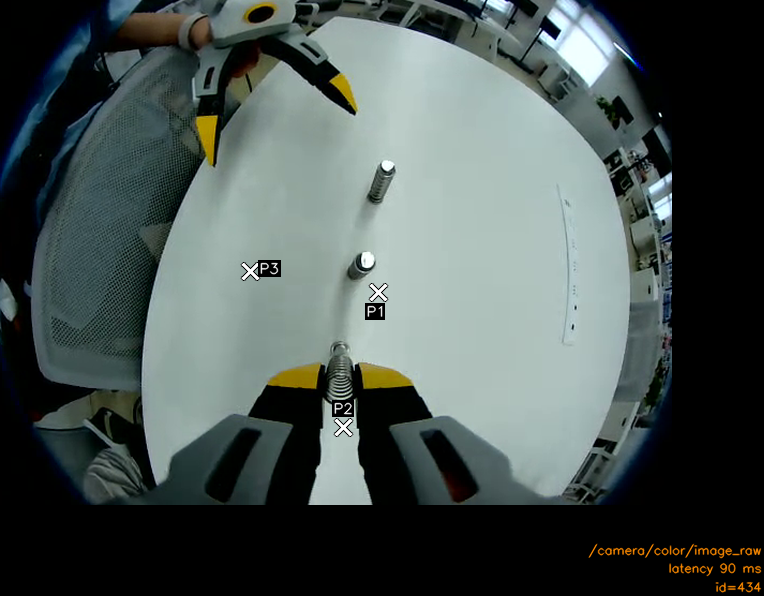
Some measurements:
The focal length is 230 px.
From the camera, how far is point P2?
Point P2 appears at a camera distance of 17.6 cm.

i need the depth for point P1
The estimated depth of point P1 from the camera is 21.0 cm.

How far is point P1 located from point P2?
A straight line from point P1 to point P2 would be 14.4 cm long.

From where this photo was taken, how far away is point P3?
The distance from the camera to point P3 is 21.1 cm.

